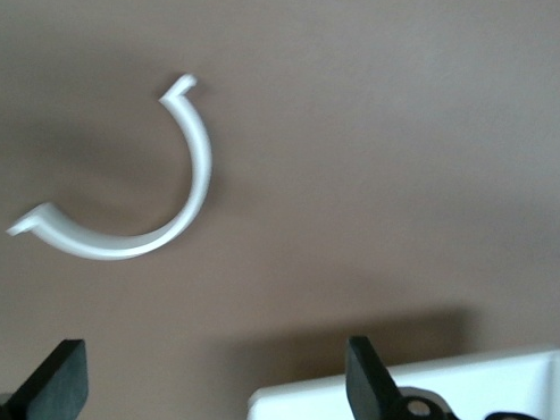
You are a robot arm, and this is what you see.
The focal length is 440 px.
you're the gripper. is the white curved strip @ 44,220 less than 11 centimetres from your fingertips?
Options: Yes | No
No
